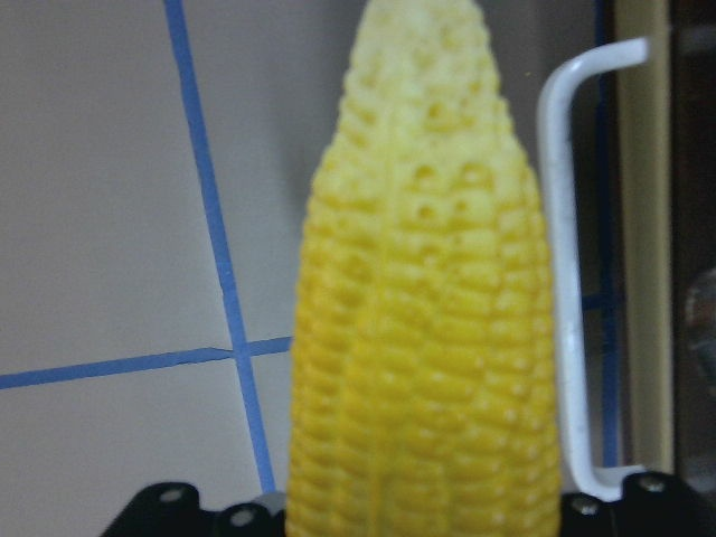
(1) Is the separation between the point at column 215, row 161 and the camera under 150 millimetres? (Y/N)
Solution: N.
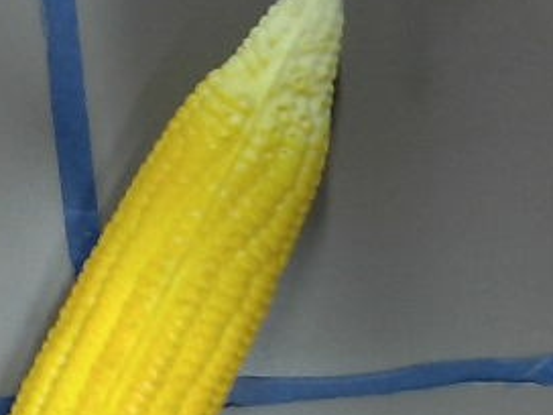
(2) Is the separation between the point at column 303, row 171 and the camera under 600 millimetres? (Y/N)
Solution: Y.
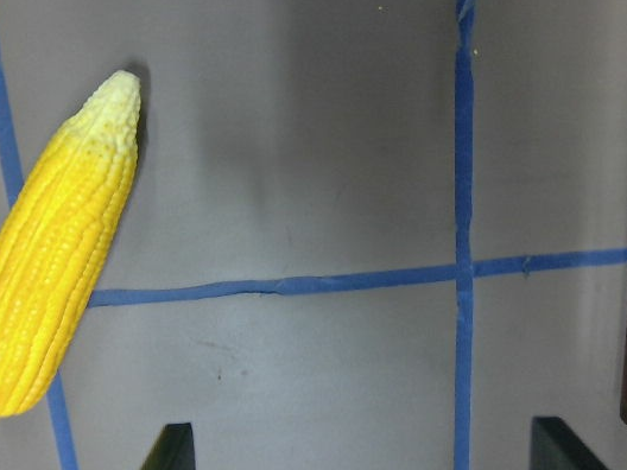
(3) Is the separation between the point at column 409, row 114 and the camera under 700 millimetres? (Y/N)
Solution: Y.
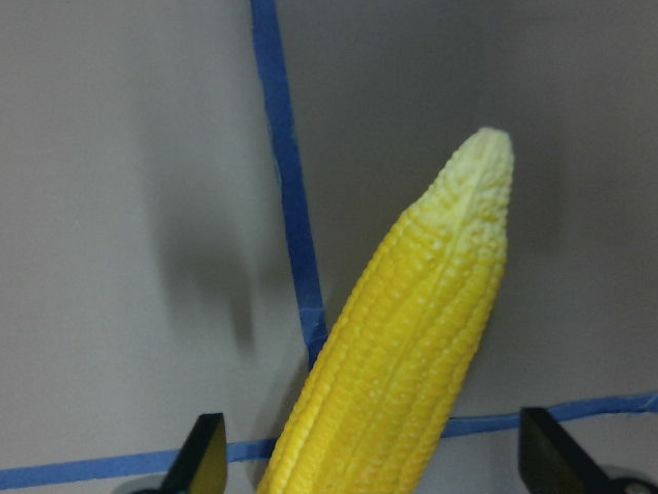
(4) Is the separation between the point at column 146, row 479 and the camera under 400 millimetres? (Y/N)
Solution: Y.
